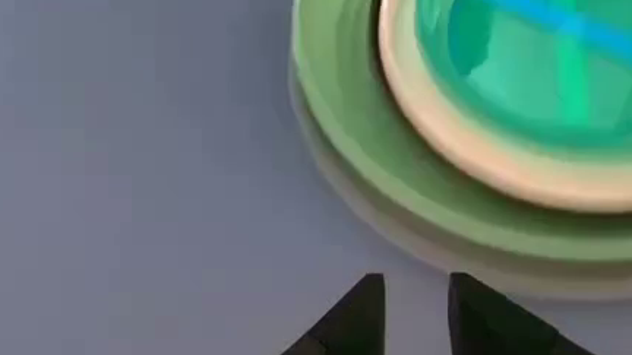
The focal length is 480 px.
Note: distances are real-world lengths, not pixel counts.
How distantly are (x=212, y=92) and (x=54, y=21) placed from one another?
0.404ft

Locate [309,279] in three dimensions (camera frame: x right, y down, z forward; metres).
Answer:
(-0.003, 0.048, 0.220)

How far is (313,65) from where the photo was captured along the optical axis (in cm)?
22.9

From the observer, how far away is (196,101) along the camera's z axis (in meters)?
0.273

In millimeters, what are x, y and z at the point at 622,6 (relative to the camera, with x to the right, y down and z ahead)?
(152, -85, 223)

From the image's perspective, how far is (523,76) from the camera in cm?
21.9

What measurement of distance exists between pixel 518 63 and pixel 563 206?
3.12 inches

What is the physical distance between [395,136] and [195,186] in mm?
108

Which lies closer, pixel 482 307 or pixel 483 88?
pixel 482 307

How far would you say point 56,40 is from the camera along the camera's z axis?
0.310 meters

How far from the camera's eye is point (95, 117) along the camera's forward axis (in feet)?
0.922

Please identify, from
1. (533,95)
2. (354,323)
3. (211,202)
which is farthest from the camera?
(211,202)

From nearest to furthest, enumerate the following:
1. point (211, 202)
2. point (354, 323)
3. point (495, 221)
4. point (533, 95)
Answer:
1. point (354, 323)
2. point (495, 221)
3. point (533, 95)
4. point (211, 202)

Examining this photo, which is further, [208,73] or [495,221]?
[208,73]

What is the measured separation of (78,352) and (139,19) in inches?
7.60

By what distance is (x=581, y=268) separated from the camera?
0.179 meters

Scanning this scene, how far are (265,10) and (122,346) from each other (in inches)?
7.79

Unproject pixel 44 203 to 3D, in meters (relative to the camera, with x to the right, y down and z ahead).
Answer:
(-0.141, 0.014, 0.264)

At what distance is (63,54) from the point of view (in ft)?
1.000

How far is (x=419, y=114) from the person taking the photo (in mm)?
206

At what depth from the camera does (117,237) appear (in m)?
0.248

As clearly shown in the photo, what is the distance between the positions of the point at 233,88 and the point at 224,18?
51mm

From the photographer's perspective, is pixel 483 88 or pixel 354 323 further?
pixel 483 88
